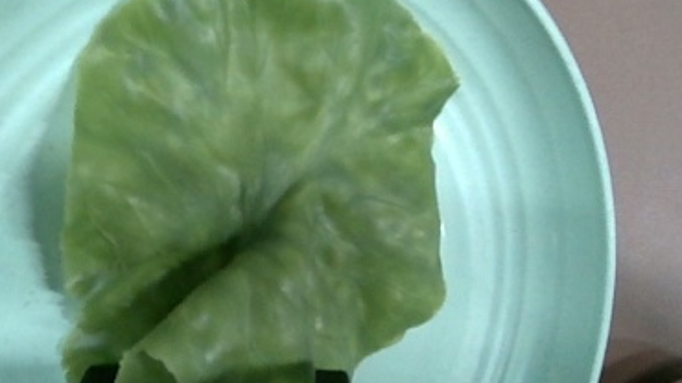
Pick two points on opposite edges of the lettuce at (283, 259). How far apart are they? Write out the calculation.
Actual span ≈ 8.6 cm
Opposite edges: (61, 246), (441, 269)
Span in the image = √((441 − 61)² + (269 − 246)²) = 381 px
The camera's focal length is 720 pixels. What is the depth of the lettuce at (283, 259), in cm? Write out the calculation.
Distance from the camera = focal length × actual span / span in the image = 720 × 8.6 / 381 = 16.3 cm
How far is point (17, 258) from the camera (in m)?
0.141
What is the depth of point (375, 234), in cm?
16.0
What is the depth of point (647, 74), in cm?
23.9
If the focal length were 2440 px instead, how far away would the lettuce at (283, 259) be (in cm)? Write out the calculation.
Distance from the camera = focal length × actual span / span in the image = 2440 × 8.6 / 381 = 55.1 cm
